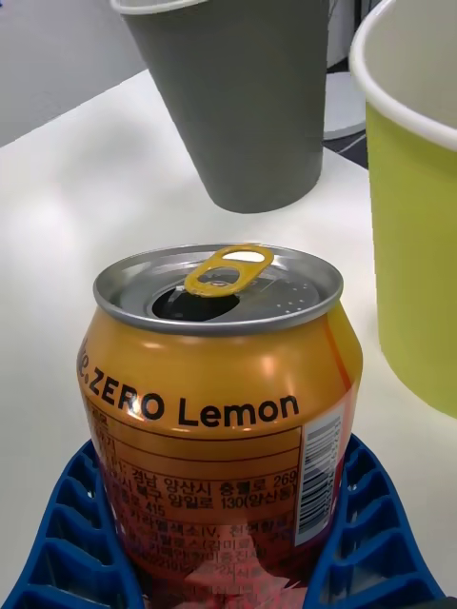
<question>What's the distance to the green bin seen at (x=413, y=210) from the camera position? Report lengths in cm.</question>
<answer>16.0 cm</answer>
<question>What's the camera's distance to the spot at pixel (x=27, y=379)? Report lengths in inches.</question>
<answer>15.8 in</answer>
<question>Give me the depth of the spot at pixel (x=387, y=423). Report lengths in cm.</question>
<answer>28.7 cm</answer>
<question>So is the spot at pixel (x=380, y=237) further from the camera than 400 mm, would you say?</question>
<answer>no</answer>
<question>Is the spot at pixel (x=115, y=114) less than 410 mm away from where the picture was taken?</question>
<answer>no</answer>
